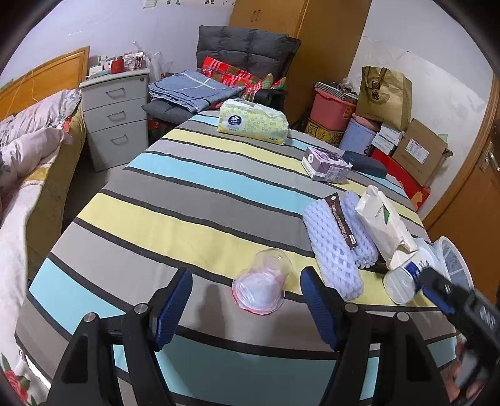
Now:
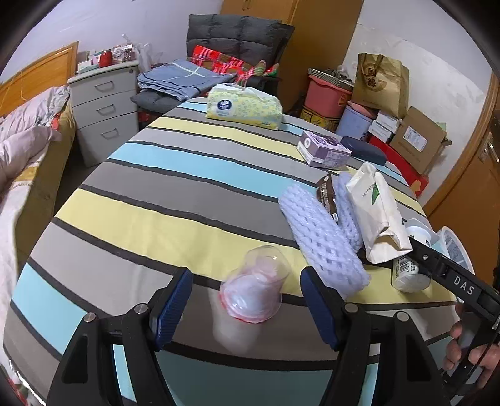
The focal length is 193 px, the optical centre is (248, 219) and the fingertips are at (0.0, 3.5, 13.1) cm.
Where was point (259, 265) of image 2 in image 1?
[266, 265]
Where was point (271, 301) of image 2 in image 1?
[275, 296]
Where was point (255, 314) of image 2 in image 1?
[261, 307]
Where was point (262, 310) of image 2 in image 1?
[268, 304]
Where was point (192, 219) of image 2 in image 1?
[207, 225]
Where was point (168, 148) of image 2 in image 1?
[184, 160]
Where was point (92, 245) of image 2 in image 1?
[115, 244]
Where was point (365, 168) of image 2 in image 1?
[370, 191]
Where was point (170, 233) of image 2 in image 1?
[188, 237]
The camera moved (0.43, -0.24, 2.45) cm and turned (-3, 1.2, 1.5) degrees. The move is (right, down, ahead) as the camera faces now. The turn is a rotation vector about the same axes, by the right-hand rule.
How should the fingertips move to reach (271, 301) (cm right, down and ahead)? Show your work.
Same point in image 1: (275, 296)
Lens distortion: small
Without the rotation = (275, 296) rotated by (3, -1.2, -1.5) degrees = (272, 284)
Shift in y = 284 − 301 = -17 px
Pixels from centre = 284 − 219 = 65 px
Depth = (focal length × move down − pixels from centre × move ahead) / shift = (193 × (-0.24) − 65 × 2.45) / (-17) = (-46.32 − 159.25) / (-17) = -205.57 / (-17) = 12.1 cm
Right of the camera ≈ 1.5 cm
Down from the camera ≈ 5.5 cm
From the fingertips = (right, down, depth) − fingertips = (1.5, 5.5, 12.1) − (0.0, 3.5, 13.1) = (1.5, 2.0, -1.0) cm
Is that point where the fingertips would close? maybe
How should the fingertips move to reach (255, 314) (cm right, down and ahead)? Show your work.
Same point in image 1: (261, 307)
Lens distortion: small
Without the rotation = (261, 307) rotated by (3, -1.2, -1.5) degrees = (259, 295)
Shift in y = 295 − 314 = -19 px
Pixels from centre = 295 − 219 = 76 px
Depth = (focal length × move down − pixels from centre × move ahead) / shift = (193 × (-0.24) − 76 × 2.45) / (-19) = (-46.32 − 186.2) / (-19) = -232.52 / (-19) = 12.2 cm
Right of the camera ≈ 0.5 cm
Down from the camera ≈ 6.7 cm
From the fingertips = (right, down, depth) − fingertips = (0.5, 6.7, 12.2) − (0.0, 3.5, 13.1) = (0.5, 3.2, -0.9) cm
Is that point where the fingertips would close? no
